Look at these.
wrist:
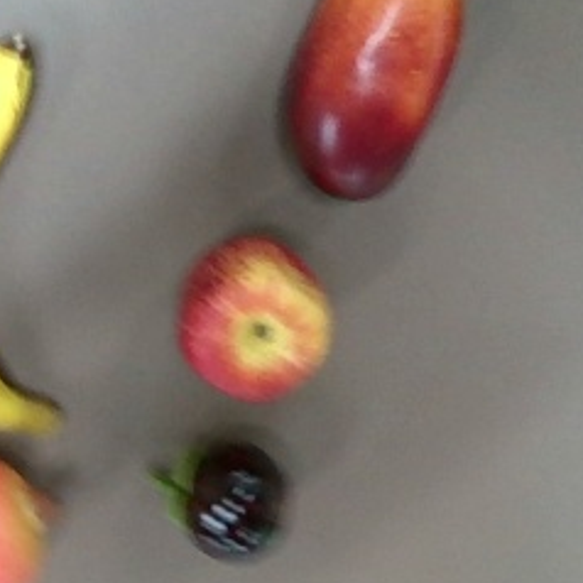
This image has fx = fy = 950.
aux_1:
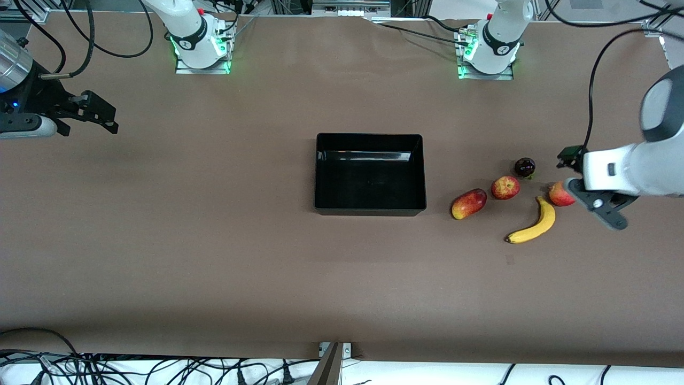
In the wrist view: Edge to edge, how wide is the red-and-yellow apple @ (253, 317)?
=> ~65 mm
